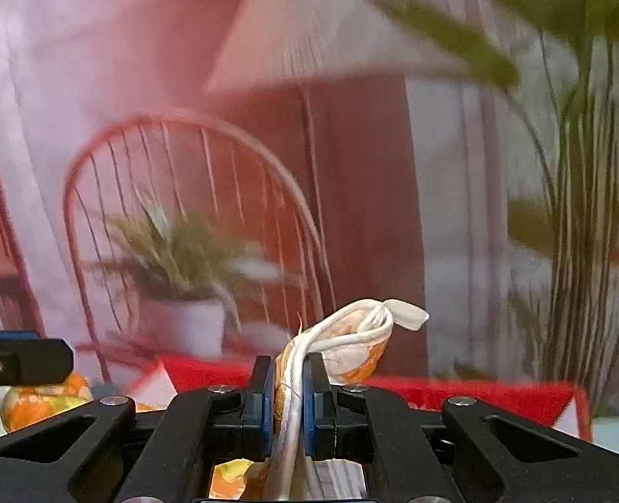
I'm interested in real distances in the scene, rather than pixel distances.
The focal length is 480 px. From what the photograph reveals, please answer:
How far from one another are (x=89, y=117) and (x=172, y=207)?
0.572ft

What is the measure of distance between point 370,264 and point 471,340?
14.5cm

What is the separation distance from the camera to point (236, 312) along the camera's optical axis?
2.032 feet

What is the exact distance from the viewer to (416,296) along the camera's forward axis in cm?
53.4

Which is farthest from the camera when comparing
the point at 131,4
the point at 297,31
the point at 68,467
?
the point at 131,4

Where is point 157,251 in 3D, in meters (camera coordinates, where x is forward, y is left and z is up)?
(0.627, 0.201, -0.001)

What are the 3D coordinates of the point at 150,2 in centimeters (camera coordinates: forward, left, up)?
(50.5, 18.6, 29.6)

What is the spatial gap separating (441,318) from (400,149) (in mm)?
194

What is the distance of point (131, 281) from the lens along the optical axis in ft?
2.178

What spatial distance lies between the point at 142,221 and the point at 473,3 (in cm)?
47.6

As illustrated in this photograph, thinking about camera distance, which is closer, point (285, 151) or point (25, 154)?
point (285, 151)

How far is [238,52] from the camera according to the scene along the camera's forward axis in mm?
495

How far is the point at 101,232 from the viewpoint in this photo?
0.650 m

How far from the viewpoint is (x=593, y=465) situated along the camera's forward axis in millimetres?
61

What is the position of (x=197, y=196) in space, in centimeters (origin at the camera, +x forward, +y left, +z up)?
(57.6, 13.5, 6.7)

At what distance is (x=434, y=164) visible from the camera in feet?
1.553

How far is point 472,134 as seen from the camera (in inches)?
17.68

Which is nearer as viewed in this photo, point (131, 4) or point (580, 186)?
point (580, 186)

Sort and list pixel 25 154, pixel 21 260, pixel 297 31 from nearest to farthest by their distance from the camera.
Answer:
pixel 297 31, pixel 25 154, pixel 21 260

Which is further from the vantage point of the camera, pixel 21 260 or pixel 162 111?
pixel 21 260

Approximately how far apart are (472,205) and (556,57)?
173mm

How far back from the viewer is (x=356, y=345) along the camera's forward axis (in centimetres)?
14.0

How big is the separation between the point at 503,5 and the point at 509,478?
0.450 m
